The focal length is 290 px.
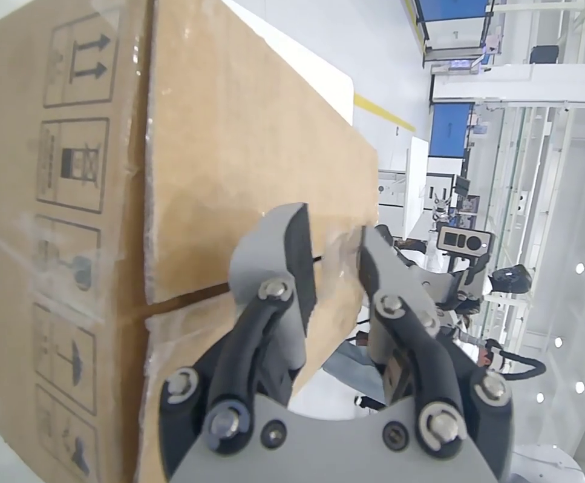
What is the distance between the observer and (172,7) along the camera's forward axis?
101 mm

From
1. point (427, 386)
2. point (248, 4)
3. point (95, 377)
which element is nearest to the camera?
point (427, 386)

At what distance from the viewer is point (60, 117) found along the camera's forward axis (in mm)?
117

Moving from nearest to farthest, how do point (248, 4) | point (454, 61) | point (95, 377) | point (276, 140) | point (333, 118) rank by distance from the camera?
point (95, 377) < point (276, 140) < point (333, 118) < point (248, 4) < point (454, 61)

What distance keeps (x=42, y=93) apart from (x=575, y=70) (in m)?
5.933

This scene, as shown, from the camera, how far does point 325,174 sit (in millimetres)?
215

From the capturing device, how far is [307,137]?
18.6 cm

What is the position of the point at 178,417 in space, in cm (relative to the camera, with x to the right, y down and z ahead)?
(-2.6, 4.0, 6.9)

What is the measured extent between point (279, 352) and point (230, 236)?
0.199 ft

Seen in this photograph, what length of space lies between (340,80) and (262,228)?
0.607m

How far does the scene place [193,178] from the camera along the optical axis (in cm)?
11.4

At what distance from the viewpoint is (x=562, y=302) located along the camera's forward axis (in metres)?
4.885

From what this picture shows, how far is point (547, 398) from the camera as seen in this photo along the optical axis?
4997mm

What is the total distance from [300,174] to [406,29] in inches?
179.80

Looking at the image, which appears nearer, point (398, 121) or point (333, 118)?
point (333, 118)

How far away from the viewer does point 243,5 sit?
3.860 ft

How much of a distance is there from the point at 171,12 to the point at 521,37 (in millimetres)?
6583

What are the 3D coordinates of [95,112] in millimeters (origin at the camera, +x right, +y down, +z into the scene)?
(-70, -45, 107)

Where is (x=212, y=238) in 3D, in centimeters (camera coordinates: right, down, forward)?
(-3.3, -0.1, 12.3)

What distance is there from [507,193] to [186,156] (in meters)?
6.925

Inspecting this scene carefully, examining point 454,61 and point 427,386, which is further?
point 454,61

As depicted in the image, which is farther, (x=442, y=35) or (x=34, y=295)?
(x=442, y=35)

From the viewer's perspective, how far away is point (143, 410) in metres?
0.110
